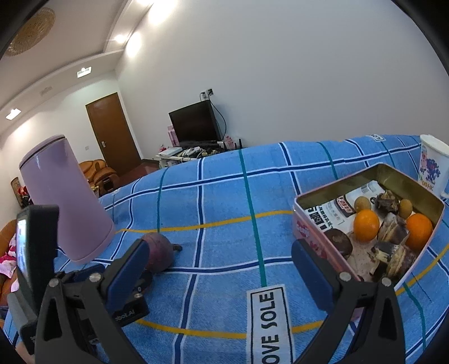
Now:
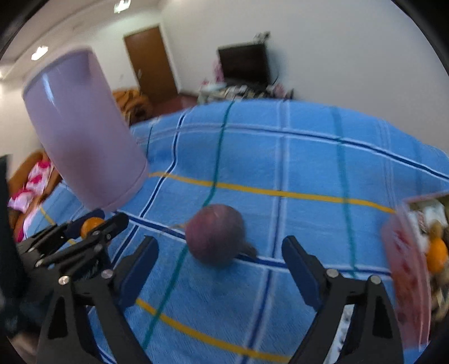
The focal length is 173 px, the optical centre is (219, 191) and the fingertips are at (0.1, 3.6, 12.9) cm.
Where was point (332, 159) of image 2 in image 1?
[239, 190]
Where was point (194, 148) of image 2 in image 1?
[143, 208]
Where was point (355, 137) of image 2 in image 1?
[258, 166]
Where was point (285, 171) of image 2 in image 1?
[204, 209]
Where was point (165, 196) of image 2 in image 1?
[127, 244]
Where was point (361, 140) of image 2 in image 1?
[264, 167]
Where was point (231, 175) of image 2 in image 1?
[168, 222]
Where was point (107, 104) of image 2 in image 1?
[80, 180]
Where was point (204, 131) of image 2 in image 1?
[148, 193]
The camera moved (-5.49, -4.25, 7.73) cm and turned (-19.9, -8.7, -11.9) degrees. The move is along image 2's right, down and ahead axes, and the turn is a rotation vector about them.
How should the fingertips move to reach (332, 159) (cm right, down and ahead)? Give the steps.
In image 1: (239, 190)
Lens distortion: too large to triangulate
Estimated depth ≈ 17.3 cm
Right of the camera ≈ 13.7 cm
Down from the camera ≈ -3.9 cm
Offset = (right, down, depth) − fingertips = (13.7, -3.9, 17.3) − (0.1, 3.6, 12.9) = (13.6, -7.5, 4.4) cm
Between the fingers? no
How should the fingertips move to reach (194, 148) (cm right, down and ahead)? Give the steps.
In image 1: (143, 208)
Lens distortion: too large to triangulate
Estimated depth ≈ 23.5 cm
Right of the camera ≈ -3.5 cm
Down from the camera ≈ -6.1 cm
Offset = (right, down, depth) − fingertips = (-3.5, -6.1, 23.5) − (0.1, 3.6, 12.9) = (-3.6, -9.7, 10.6) cm
Between the fingers? no
